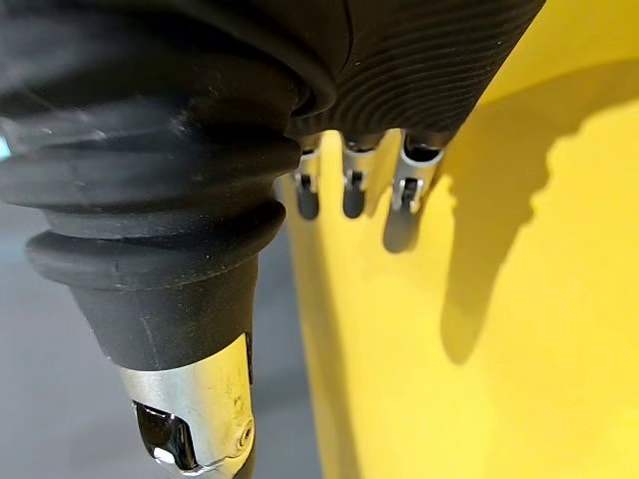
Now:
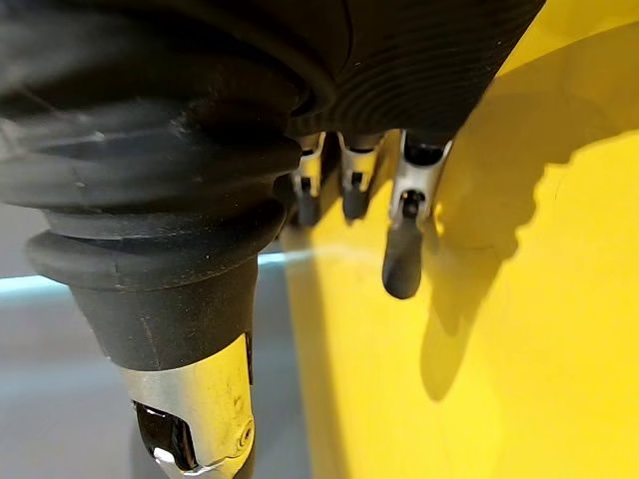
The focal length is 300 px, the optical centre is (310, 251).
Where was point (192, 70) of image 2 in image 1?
on the gripper
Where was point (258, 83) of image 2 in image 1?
on the gripper
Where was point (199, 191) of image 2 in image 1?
on the gripper
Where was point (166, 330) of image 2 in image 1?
on the gripper
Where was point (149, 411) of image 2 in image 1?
on the gripper
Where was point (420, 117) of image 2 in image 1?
on the gripper
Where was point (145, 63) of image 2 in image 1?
on the gripper
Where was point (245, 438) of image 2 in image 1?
on the gripper
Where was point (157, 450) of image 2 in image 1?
on the gripper
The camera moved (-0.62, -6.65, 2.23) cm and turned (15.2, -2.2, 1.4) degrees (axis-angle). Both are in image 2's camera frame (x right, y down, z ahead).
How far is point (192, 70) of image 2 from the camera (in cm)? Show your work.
Same point in image 1: it moves with the camera, so can't triangulate
Depth ≈ 4.1 cm
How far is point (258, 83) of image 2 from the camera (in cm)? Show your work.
Same point in image 1: it moves with the camera, so can't triangulate
Depth ≈ 5.0 cm
